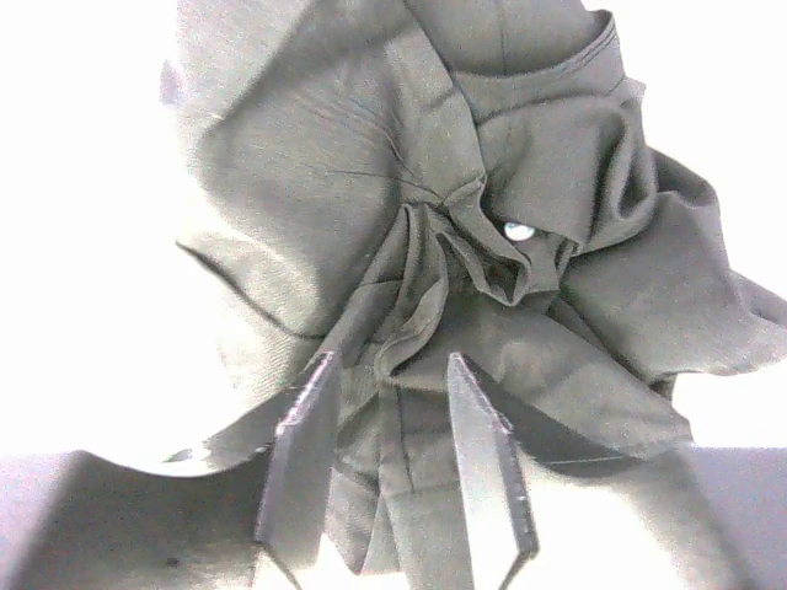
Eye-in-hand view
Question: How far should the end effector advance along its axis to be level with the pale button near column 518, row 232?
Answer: ~68 millimetres.

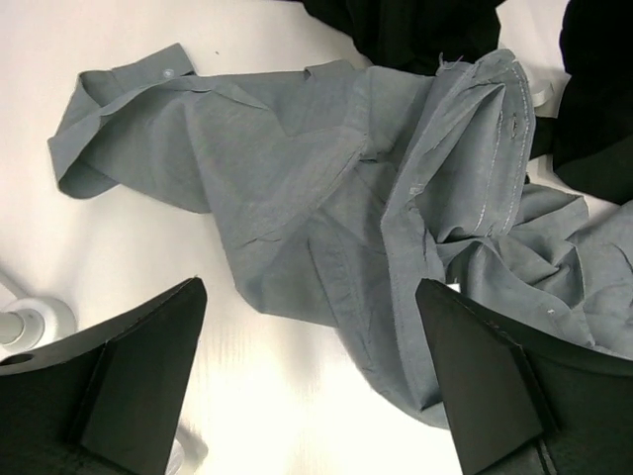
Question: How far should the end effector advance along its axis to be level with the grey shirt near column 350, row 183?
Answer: ~151 millimetres.

